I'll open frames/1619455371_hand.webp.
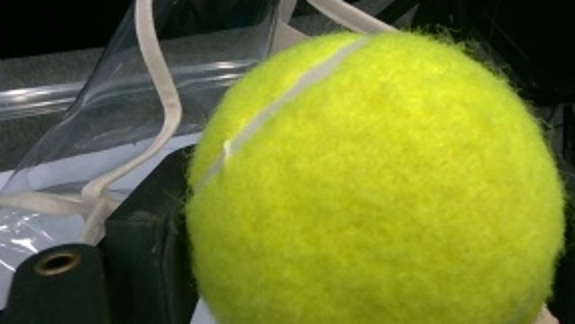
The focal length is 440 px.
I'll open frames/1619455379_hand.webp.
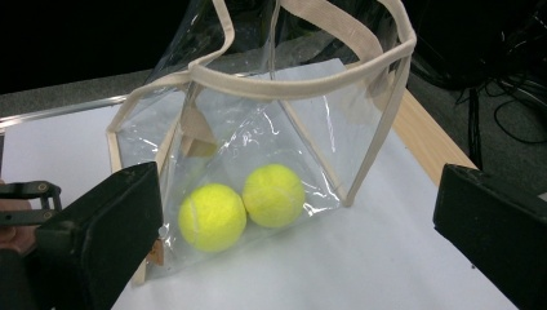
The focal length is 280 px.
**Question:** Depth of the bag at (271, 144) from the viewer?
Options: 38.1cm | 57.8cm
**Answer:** 38.1cm

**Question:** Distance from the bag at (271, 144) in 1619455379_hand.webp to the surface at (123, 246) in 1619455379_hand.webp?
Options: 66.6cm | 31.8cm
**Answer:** 31.8cm

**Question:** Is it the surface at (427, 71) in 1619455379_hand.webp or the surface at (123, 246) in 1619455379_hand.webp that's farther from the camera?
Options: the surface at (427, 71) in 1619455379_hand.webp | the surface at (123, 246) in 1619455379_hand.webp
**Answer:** the surface at (427, 71) in 1619455379_hand.webp

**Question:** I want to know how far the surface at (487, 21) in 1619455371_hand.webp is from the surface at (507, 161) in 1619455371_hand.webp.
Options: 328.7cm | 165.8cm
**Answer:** 165.8cm

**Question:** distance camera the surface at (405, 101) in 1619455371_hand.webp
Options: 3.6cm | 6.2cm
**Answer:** 6.2cm

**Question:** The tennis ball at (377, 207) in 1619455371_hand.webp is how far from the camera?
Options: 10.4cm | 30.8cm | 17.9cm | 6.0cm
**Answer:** 6.0cm

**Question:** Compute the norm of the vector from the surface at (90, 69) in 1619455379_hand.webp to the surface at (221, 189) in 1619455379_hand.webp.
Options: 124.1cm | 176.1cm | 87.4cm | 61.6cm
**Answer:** 124.1cm

